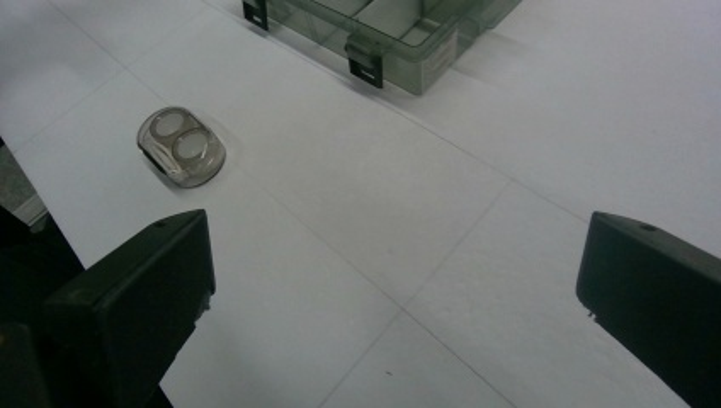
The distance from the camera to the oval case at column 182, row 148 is 232 millimeters.
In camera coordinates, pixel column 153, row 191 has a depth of 243 millimeters.
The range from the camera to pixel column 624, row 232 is 76 millimeters.
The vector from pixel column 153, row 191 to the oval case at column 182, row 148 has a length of 38 millimeters.
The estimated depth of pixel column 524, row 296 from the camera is 174 millimeters.
